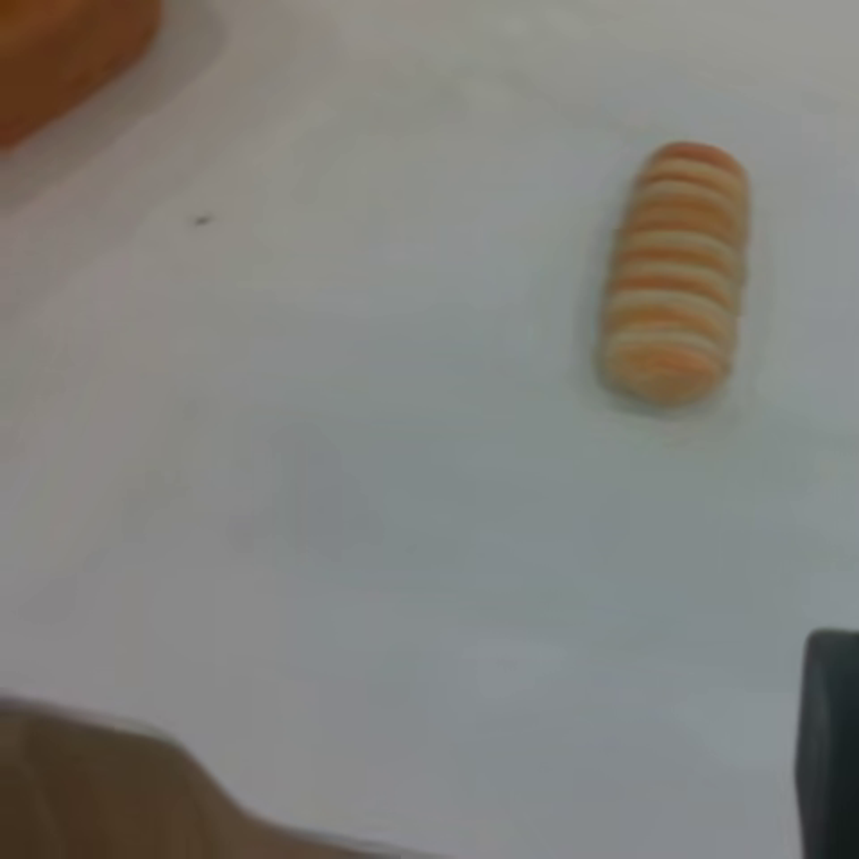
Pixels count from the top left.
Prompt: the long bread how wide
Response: About 6.3 cm.

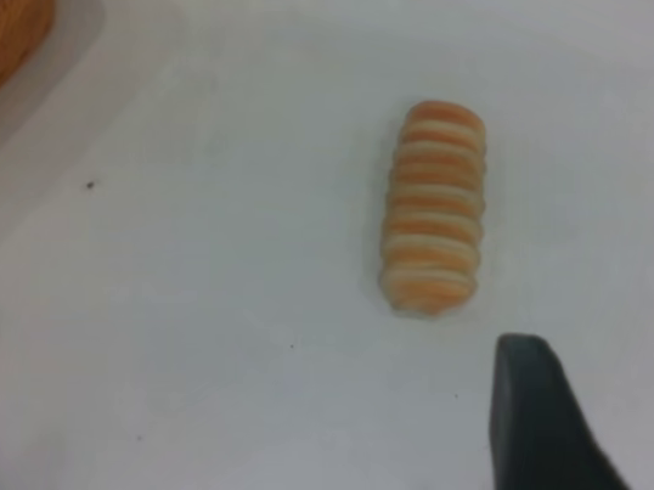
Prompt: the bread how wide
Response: About 6.1 cm.

